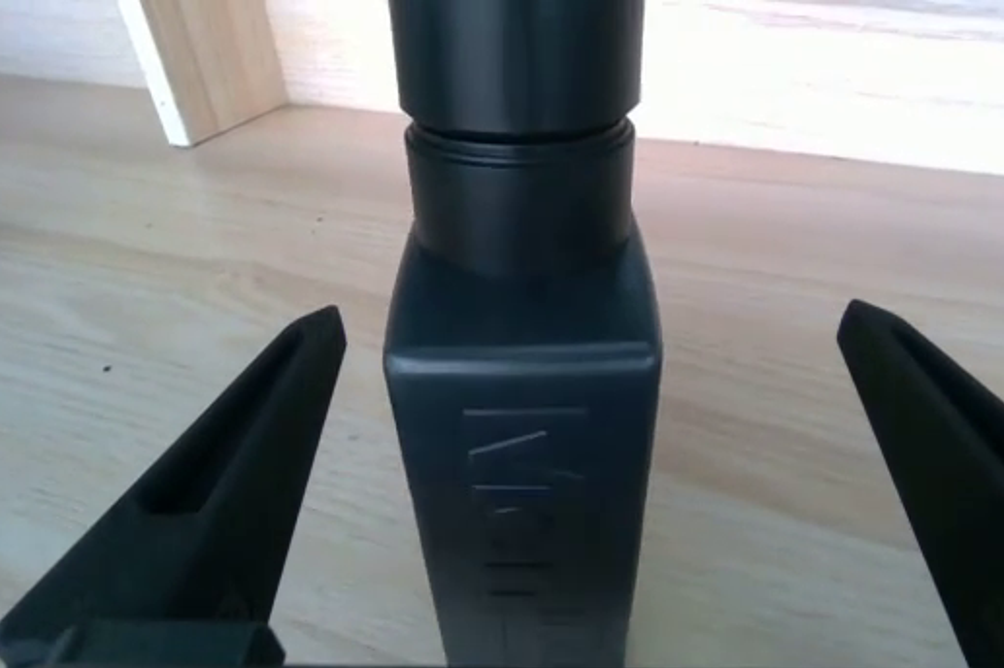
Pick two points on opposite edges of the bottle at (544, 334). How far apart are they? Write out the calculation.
Real size ≈ 3.2 cm
Opposite edges: (387, 334), (661, 334)
Size in pixels = 661 − 387 = 274 px
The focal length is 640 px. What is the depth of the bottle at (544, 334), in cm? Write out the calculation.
Depth = focal length × real size / size in pixels = 640 × 3.2 / 274 = 7.5 cm
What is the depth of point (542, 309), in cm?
7.5
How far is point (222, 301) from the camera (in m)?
0.263
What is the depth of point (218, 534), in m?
0.071
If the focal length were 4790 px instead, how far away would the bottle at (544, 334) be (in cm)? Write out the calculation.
Depth = focal length × real size / size in pixels = 4790 × 3.2 / 274 = 55.9 cm
